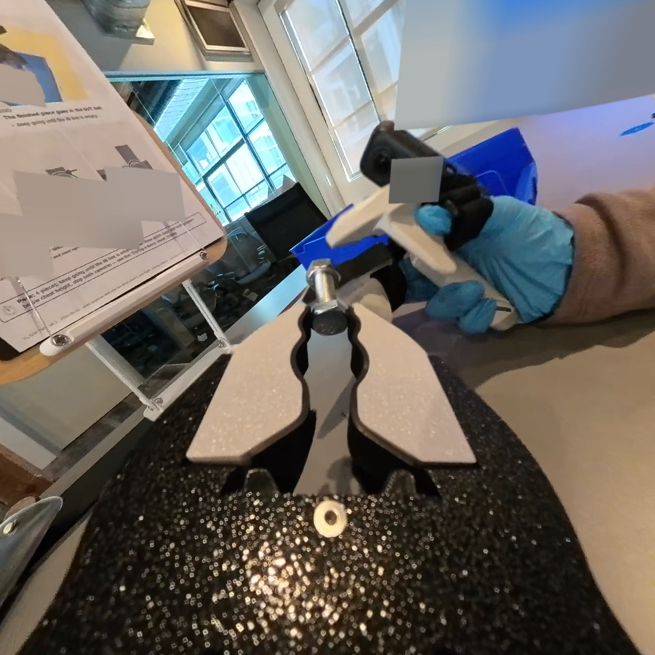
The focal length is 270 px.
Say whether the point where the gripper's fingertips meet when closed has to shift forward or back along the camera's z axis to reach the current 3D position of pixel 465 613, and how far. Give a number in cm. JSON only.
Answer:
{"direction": "back", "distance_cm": 10.4}

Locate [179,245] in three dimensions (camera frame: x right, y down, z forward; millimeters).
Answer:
(-210, -117, 391)

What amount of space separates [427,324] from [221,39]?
440.4cm

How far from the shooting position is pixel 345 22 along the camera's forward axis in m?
3.180

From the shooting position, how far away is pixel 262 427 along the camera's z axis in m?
0.070

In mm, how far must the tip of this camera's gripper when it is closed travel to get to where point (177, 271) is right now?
304

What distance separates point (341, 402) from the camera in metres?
0.246

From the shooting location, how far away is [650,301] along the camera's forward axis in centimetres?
16.8

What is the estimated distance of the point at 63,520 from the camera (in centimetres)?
30.1

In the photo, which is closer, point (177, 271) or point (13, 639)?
point (13, 639)

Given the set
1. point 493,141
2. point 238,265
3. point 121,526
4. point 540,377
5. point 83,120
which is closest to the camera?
point 121,526

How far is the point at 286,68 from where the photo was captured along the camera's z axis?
12.026 ft

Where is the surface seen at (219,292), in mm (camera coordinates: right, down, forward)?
(-1399, -456, 3550)

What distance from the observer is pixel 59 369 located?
280.5cm

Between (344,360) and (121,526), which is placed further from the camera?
(344,360)

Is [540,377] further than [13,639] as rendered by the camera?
No

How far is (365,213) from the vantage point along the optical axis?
13.9 cm

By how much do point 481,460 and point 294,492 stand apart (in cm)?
16.5

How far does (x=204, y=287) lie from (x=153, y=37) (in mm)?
2309

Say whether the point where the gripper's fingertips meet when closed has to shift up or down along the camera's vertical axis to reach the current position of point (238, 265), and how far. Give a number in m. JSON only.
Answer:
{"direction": "up", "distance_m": 0.807}

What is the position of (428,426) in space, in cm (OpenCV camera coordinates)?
(2.6, 2.6, 7.1)

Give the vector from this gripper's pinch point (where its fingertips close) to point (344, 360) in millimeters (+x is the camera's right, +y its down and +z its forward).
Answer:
(18, 45, 153)

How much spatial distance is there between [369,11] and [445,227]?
4.502 meters

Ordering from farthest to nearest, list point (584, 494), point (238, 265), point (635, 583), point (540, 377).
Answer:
point (238, 265) → point (540, 377) → point (584, 494) → point (635, 583)

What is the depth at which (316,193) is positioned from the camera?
4.313 meters

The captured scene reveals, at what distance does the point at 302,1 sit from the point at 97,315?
484.2 cm

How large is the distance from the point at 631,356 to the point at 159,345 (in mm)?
4157
